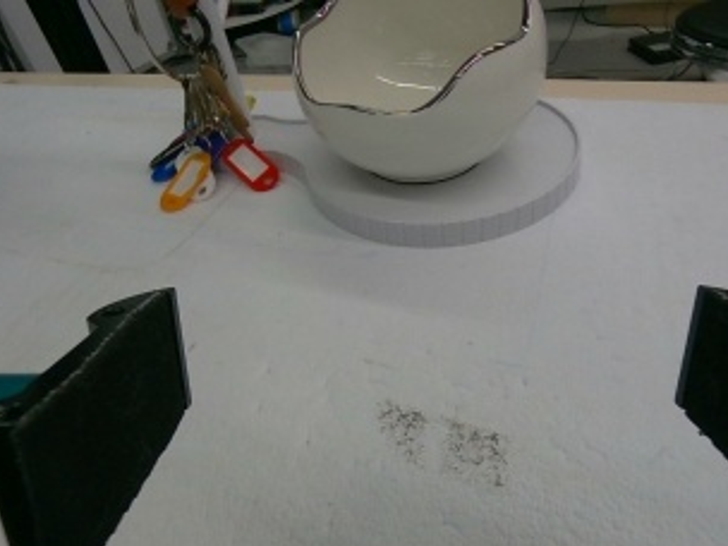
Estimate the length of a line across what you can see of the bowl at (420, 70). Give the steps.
Real size ≈ 12.2 cm
Opposite edges: (295, 91), (537, 91)
Size in pixels = 537 - 295 = 242 px
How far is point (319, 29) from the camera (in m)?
0.295
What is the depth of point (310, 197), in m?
0.323
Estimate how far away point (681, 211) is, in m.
0.270
